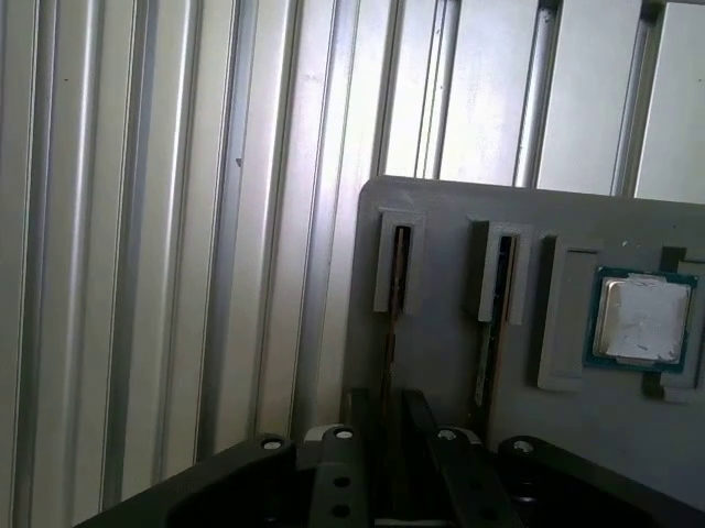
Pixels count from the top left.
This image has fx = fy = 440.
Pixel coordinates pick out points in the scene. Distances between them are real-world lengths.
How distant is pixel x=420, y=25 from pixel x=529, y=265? 0.102 meters
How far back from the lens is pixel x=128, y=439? 0.185 meters
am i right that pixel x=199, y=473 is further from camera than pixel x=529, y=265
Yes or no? no
